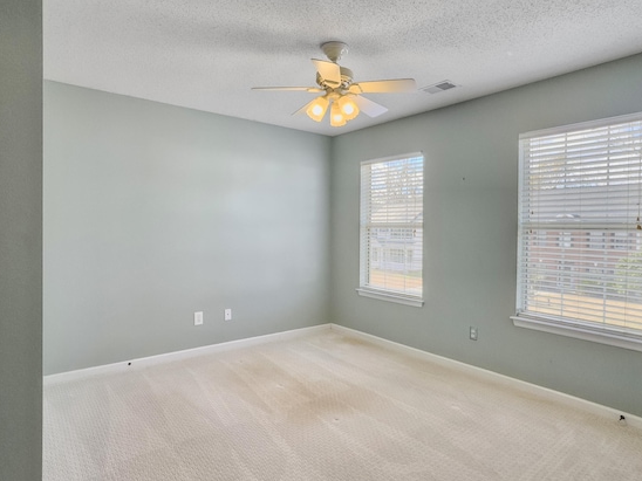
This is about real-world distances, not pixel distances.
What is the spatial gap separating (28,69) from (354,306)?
13.2 feet

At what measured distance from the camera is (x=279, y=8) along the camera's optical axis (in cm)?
203

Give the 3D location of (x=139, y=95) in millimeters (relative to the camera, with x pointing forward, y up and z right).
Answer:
(3497, 1348, -1673)

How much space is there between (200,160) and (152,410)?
7.81 ft

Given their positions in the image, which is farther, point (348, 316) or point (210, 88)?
point (348, 316)

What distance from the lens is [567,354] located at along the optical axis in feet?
9.42

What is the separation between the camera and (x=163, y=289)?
3.79 m

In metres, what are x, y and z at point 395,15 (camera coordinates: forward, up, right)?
(2.09, 1.28, 0.42)

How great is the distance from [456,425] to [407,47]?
8.49 feet

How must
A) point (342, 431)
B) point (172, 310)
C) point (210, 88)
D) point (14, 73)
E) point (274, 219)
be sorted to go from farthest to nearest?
point (274, 219)
point (172, 310)
point (210, 88)
point (342, 431)
point (14, 73)

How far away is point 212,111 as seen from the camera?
398 centimetres

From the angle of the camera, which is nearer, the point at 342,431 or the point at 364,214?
the point at 342,431

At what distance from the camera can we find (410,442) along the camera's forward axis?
7.81 ft

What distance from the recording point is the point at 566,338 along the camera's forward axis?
2.88m

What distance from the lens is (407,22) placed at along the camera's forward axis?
2.16 m

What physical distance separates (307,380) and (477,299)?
1.72m

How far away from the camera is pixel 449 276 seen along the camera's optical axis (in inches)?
145

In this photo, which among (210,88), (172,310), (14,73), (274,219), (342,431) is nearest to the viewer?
(14,73)

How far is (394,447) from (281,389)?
3.77 ft

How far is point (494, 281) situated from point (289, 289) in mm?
2372

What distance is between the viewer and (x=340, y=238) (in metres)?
4.93

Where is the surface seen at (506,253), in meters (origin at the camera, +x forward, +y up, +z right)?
(3.25, -0.11, 1.63)

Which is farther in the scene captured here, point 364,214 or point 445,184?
point 364,214
